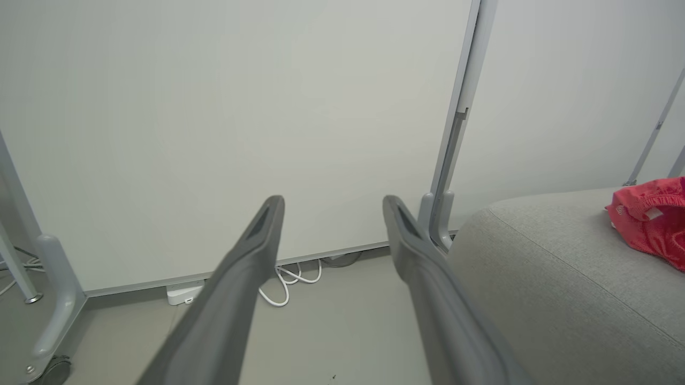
**closer to camera: point (x=222, y=306) or point (x=543, y=246)? Tell me briefly.**
That's point (x=222, y=306).

**Which is the closer of the two, the grey sofa at pixel (x=546, y=267) or point (x=246, y=130)? Tell me briefly.**
the grey sofa at pixel (x=546, y=267)

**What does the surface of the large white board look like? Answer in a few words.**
Plain and smooth, with no markings

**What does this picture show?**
Two grey gripper fingers point toward a white board on a wheeled stand, with a white cable on the floor and a red cloth on a grey upholstered seat to the right.

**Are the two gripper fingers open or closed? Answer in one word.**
Open

**Point (x=507, y=77) is how far from the camera in millimeters? No need to be exact. Tell me briefly.**
Depth: 725 mm.

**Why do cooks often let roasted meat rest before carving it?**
Resting helps the meat hold on to its juices when it is cut.

